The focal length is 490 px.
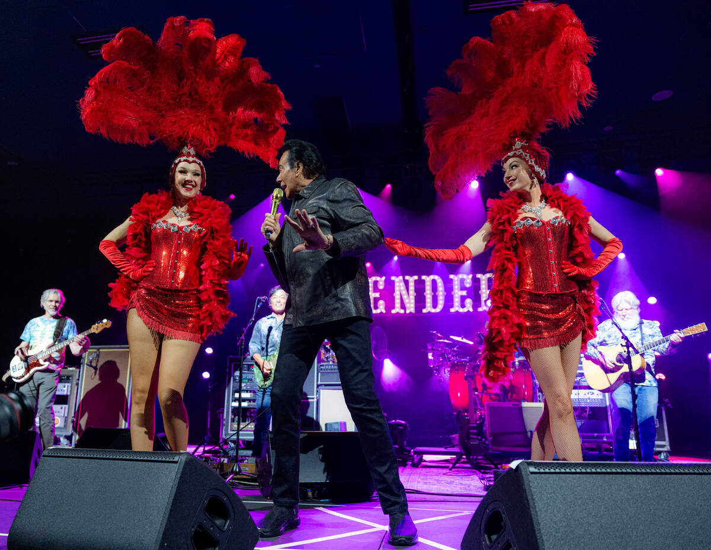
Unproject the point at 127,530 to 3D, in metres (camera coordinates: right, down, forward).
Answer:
(-0.58, 0.65, 1.24)

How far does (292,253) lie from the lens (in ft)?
7.84

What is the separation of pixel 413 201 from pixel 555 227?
263 inches

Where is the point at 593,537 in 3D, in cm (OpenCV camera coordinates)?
(55, 60, 112)

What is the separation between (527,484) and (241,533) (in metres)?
0.90

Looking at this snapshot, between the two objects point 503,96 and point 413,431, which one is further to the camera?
point 413,431

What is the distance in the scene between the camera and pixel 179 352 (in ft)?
8.18

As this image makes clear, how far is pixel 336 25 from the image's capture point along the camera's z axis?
5.68 meters

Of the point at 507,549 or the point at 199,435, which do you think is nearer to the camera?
the point at 507,549

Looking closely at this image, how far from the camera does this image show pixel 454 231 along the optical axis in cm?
918

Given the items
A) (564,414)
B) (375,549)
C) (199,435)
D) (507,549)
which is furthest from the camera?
(199,435)

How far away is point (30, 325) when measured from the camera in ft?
19.9

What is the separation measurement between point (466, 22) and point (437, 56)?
0.67 metres

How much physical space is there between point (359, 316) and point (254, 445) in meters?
3.71

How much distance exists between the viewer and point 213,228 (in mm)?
2762

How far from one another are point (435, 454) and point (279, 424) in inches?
230

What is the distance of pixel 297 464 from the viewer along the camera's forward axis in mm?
2182

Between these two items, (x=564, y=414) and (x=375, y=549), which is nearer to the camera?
(x=375, y=549)

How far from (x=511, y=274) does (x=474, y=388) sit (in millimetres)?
4714

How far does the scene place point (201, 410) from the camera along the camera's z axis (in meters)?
8.62

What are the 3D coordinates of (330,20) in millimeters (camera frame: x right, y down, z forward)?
(-283, -2925, 5602)

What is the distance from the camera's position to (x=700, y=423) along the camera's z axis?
7.32 metres

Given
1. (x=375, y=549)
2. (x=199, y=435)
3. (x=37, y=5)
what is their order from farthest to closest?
1. (x=199, y=435)
2. (x=37, y=5)
3. (x=375, y=549)
